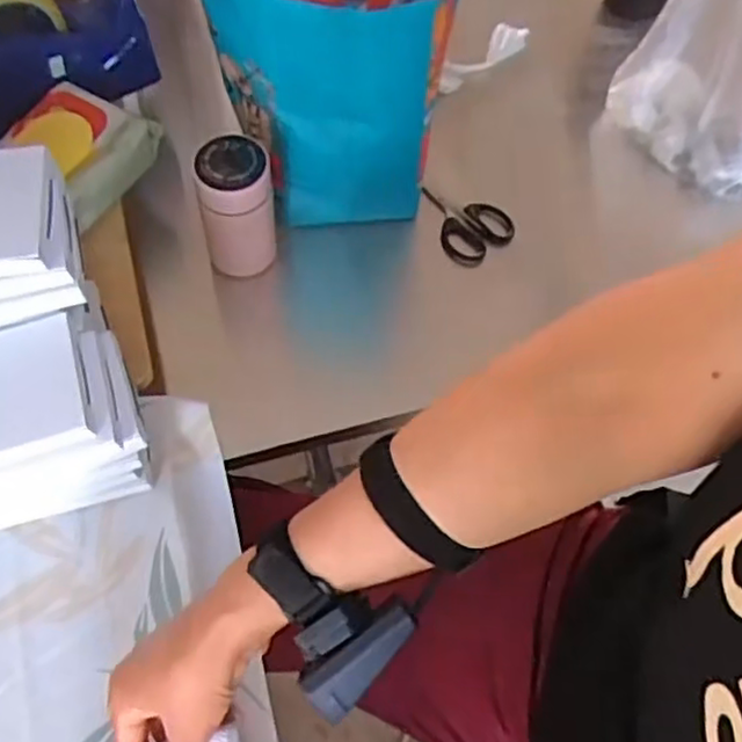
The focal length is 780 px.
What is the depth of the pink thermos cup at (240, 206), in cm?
69.1
